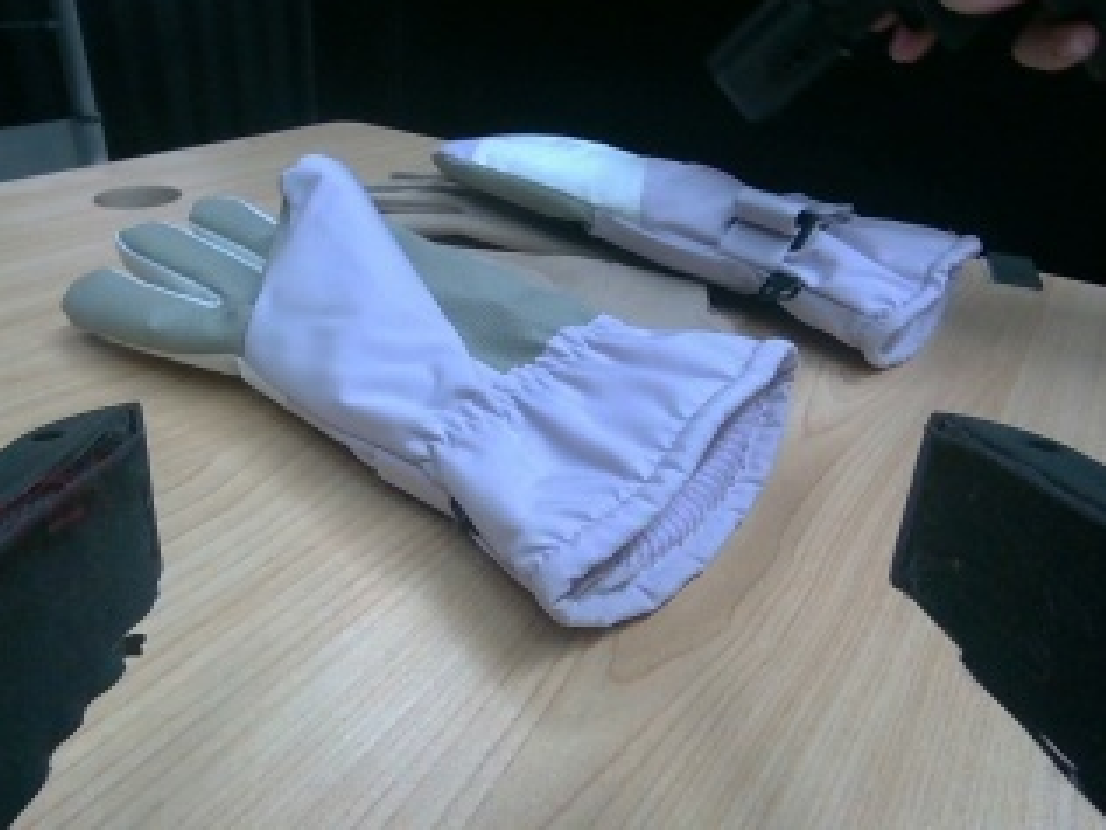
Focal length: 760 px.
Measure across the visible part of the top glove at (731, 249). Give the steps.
Actual size ≈ 22.4 cm
Endpoints: (445, 173), (942, 306)
Size in the image = √((942 − 445)² + (306 − 173)²) = 514 px
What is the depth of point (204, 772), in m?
0.141
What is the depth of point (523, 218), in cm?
38.7
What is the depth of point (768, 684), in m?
0.162
